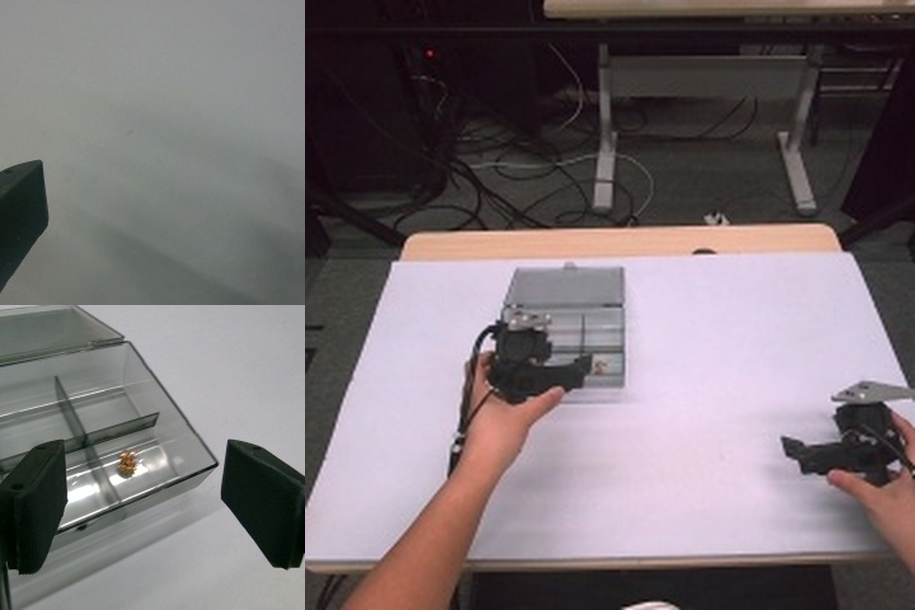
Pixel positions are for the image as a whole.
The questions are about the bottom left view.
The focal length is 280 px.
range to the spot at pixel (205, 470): 167 millimetres.
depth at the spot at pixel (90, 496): 186 millimetres.
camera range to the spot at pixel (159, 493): 159 millimetres.
